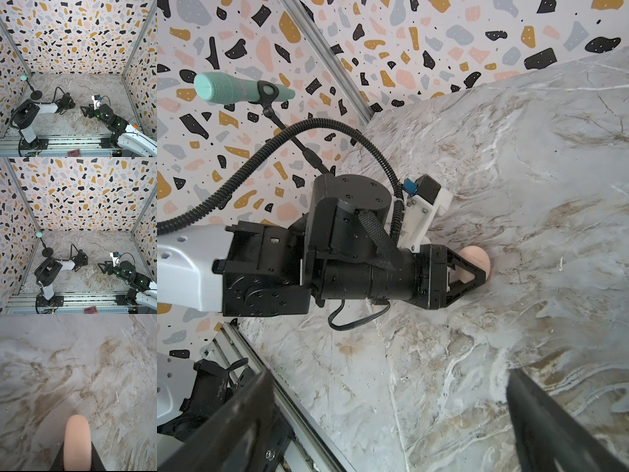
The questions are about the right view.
**To grab the case at column 479, row 258, do I steer left or right? Return JSON.**
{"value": "right"}

**how much further does the gripper need to advance to be level with the case at column 479, row 258
(in cm) Return JSON.**
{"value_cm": 23.3}

